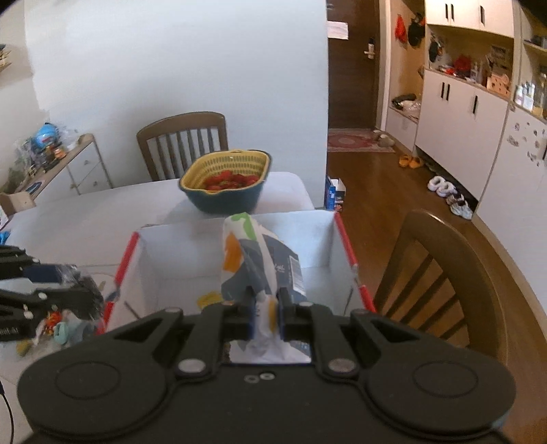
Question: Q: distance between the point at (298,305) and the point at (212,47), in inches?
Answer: 49.0 inches

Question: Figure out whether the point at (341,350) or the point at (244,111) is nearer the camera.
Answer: the point at (341,350)

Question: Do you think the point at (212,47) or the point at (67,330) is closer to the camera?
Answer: the point at (67,330)

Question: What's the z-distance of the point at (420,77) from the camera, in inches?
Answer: 79.1 inches

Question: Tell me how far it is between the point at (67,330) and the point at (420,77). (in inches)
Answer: 126.9 inches

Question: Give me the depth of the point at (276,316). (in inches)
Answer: 4.9 inches

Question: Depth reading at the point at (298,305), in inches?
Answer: 4.0 inches

